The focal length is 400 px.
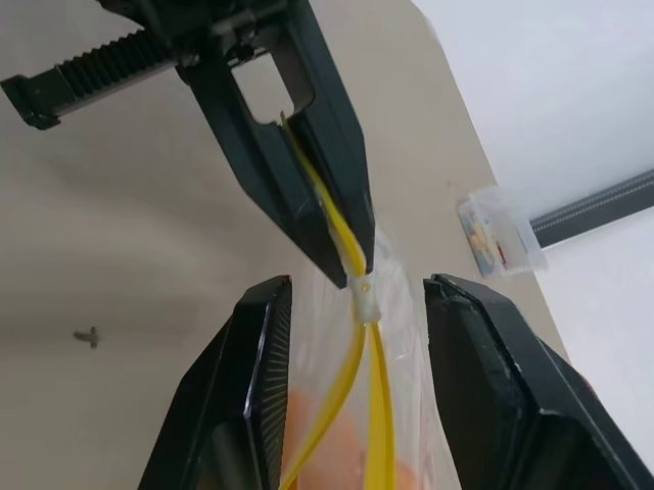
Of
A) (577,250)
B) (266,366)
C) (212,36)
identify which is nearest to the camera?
(266,366)

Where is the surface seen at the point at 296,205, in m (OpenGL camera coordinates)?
(-0.007, 0.010, -0.106)

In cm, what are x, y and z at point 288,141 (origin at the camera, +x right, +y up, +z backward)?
(-0.9, 2.7, -10.5)

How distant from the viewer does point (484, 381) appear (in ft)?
0.205

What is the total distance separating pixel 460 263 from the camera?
0.417m

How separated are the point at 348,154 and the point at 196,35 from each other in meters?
0.047

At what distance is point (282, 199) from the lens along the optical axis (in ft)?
0.344

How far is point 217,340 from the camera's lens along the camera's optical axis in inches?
2.79

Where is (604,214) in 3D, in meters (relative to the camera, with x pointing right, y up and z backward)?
(0.522, 0.057, -0.733)

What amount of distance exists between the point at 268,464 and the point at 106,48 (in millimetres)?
104

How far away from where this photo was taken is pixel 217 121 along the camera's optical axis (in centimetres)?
10.3

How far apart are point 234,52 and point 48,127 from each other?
0.055 metres

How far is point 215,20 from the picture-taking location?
0.311ft

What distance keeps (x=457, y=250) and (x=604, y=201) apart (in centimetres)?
49.5

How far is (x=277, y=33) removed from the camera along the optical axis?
106 mm

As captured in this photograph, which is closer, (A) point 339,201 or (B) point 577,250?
(A) point 339,201

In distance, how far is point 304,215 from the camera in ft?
0.351

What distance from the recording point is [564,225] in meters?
0.766

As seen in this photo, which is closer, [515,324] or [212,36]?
[515,324]

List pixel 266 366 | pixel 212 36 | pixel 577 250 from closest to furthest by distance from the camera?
pixel 266 366 → pixel 212 36 → pixel 577 250

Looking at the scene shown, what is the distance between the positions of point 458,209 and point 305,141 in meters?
0.386
